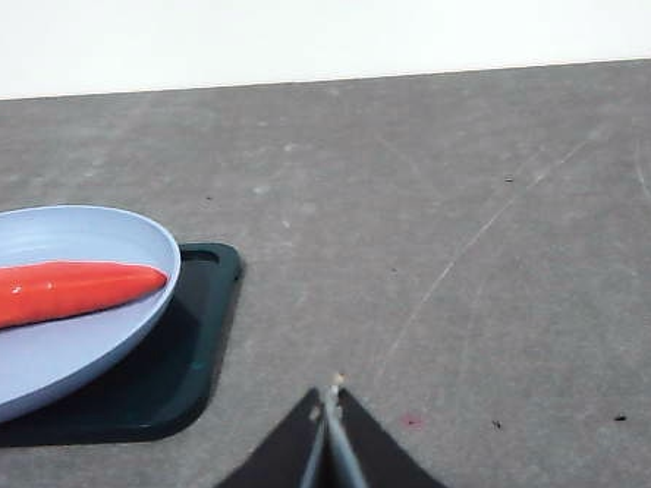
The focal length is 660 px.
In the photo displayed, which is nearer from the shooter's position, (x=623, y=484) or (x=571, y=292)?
(x=623, y=484)

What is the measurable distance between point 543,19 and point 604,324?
470 millimetres

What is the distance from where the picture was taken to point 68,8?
0.707 meters

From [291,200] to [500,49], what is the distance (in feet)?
1.189

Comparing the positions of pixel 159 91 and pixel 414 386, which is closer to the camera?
pixel 414 386

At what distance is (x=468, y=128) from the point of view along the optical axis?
1.917ft

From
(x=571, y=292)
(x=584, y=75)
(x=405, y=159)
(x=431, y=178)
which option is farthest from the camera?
(x=584, y=75)

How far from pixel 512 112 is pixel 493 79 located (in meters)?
0.101

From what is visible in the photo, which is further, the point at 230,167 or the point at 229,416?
the point at 230,167

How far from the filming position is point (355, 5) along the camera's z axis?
0.701 m

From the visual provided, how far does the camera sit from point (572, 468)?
0.259 metres

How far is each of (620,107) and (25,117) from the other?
582mm

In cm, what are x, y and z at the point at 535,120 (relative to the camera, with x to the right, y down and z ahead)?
(18.4, -10.8, 58.7)

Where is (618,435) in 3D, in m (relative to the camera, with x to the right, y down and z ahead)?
(0.121, 0.079, 0.270)

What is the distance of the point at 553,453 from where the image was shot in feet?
0.870

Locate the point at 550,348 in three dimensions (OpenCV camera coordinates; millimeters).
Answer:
(110, 51, 322)

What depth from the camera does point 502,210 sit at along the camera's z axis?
0.448 meters

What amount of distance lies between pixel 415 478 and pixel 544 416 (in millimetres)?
213

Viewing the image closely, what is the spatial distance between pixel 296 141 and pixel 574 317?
0.318m

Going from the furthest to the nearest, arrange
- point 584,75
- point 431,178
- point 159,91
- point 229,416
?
point 159,91 > point 584,75 > point 431,178 > point 229,416

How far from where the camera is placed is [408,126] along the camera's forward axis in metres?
0.599

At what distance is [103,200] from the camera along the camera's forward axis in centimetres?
50.9

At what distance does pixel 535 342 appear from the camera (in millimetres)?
326
